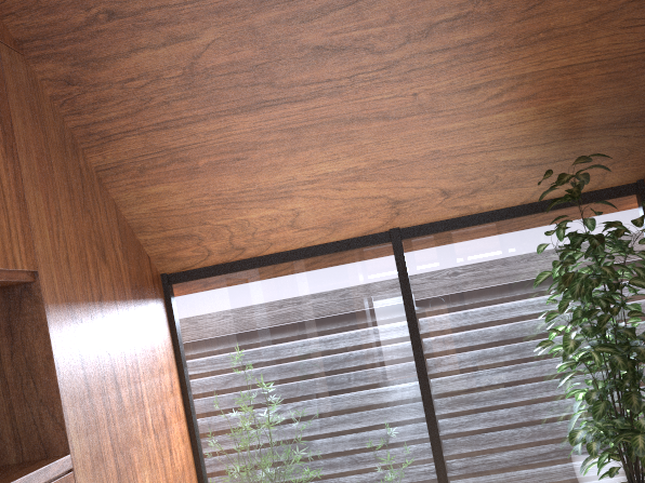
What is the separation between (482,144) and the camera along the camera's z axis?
4.27 m

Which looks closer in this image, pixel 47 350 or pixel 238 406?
pixel 47 350

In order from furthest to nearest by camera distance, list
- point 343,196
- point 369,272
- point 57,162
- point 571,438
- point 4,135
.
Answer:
1. point 369,272
2. point 343,196
3. point 571,438
4. point 57,162
5. point 4,135

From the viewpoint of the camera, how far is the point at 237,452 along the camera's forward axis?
15.7ft

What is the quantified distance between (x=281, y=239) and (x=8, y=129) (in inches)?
68.4

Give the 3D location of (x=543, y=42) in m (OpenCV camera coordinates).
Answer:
(0.85, -0.77, 3.80)

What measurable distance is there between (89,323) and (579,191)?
2.07 metres

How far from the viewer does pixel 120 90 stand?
3.74 meters

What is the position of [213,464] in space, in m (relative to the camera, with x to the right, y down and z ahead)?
(-0.55, 1.13, 4.79)

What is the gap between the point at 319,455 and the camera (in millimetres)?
4737

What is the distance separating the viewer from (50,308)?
10.8 feet

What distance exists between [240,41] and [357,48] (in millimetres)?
451

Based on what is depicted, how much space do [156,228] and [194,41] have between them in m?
1.19

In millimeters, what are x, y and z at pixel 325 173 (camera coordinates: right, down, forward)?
(10, -304, 4309)

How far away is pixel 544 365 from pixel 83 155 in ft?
7.77

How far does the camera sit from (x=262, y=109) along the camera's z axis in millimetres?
3927

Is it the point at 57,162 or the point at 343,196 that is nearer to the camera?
the point at 57,162

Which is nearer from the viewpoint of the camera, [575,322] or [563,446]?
[575,322]

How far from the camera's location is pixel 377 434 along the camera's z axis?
4.71 metres

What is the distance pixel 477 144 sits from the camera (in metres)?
4.27

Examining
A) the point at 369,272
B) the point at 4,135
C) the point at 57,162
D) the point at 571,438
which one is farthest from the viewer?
the point at 369,272

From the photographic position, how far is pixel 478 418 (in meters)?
4.67

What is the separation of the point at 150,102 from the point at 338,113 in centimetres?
77
